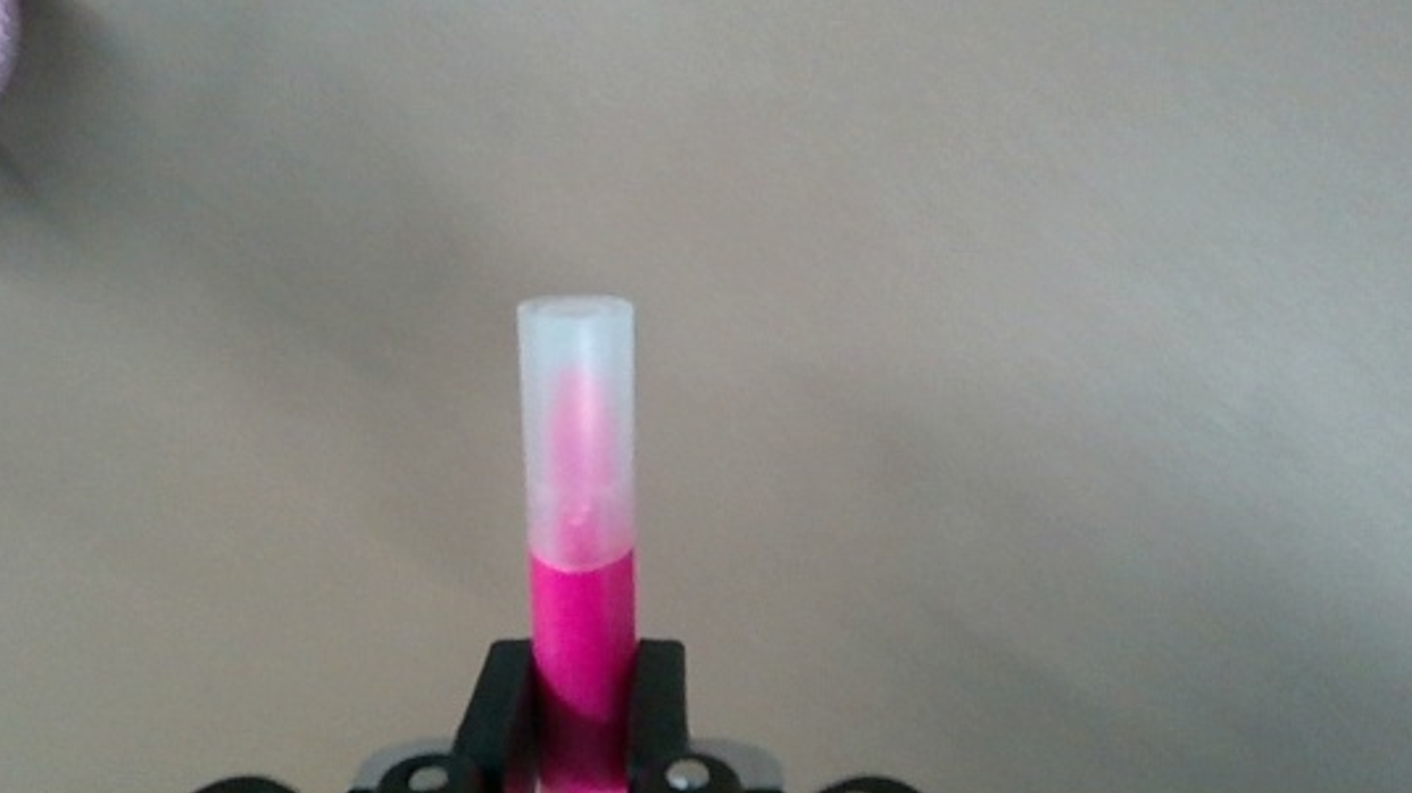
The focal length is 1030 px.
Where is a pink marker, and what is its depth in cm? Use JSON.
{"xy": [575, 341], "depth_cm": 13.2}
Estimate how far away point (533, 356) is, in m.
0.135
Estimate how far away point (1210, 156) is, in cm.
26.9
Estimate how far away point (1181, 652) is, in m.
0.297
